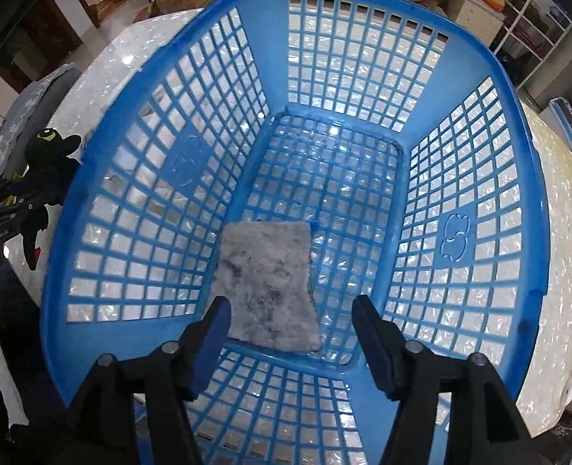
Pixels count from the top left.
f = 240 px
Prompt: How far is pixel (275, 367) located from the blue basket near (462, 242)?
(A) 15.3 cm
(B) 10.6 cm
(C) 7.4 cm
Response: A

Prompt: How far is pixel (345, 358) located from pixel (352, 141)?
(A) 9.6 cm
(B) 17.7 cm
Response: B

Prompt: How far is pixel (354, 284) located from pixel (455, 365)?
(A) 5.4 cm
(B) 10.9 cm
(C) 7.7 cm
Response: B

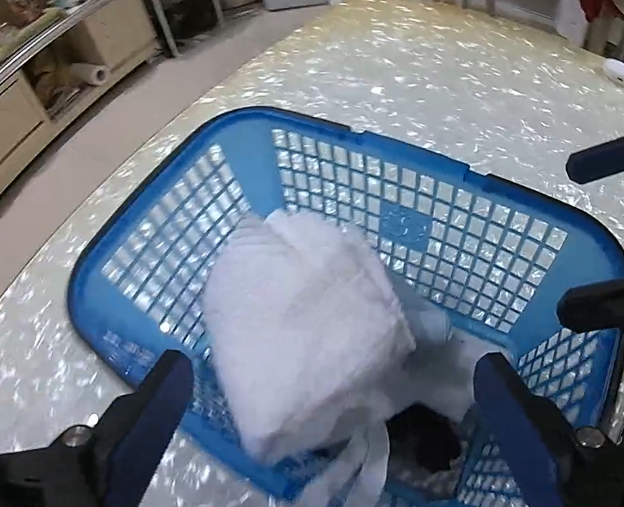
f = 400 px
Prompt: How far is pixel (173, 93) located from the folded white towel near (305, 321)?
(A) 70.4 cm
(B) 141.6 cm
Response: B

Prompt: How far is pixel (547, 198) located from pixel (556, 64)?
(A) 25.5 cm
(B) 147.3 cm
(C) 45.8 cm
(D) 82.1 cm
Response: C

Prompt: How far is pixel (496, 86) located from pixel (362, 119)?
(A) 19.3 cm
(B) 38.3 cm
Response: A

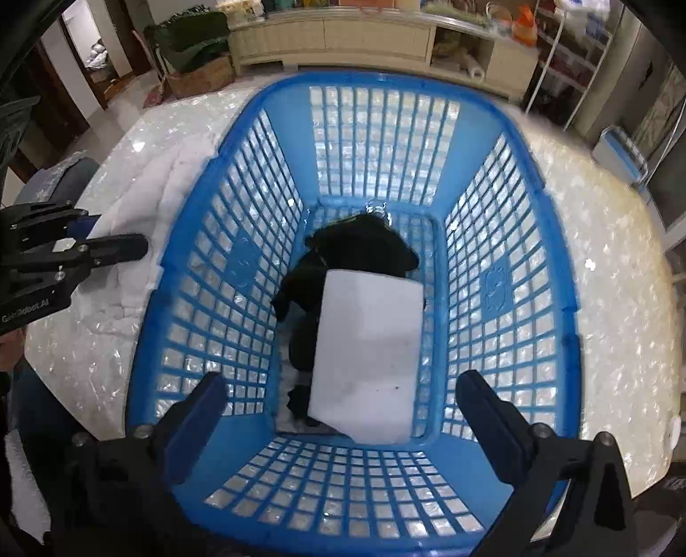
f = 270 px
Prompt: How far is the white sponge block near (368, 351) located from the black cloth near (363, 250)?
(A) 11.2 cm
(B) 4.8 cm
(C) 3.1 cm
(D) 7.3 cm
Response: D

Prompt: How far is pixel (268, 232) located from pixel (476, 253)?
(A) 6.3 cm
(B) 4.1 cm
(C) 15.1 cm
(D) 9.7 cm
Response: C

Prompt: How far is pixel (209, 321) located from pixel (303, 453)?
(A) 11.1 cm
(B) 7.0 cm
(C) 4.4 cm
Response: A

